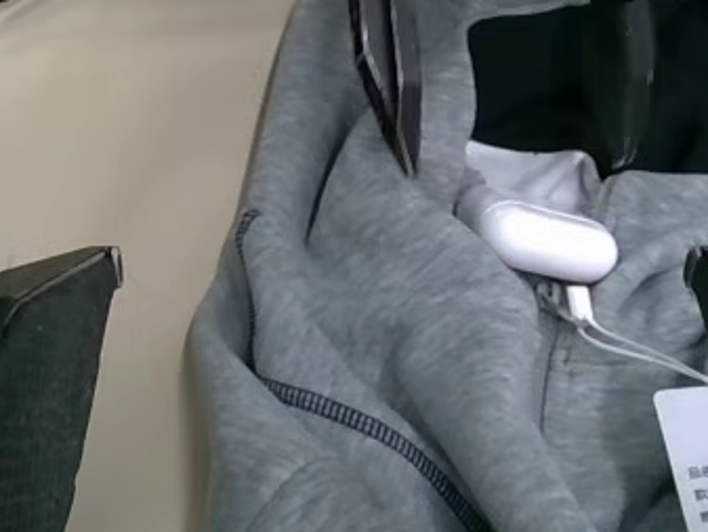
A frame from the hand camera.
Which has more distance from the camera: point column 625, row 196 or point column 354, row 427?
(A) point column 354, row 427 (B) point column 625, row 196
B

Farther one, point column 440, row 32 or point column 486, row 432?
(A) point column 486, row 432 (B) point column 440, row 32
B

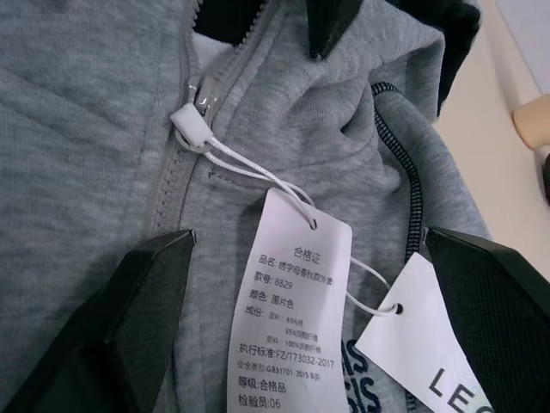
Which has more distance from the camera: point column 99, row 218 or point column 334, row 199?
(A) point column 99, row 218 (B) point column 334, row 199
B

